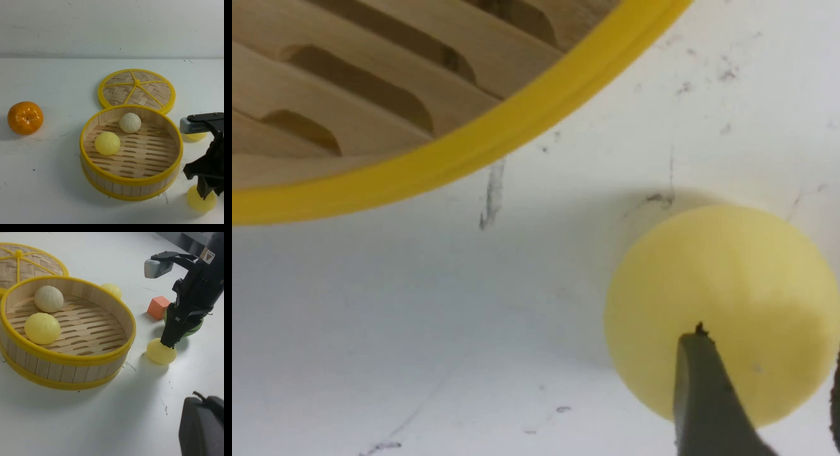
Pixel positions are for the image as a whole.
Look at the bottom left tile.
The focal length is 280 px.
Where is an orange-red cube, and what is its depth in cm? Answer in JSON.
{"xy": [158, 308], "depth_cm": 62.8}
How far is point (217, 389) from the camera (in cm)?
51.6
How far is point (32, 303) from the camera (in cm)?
51.8
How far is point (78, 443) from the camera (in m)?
0.368
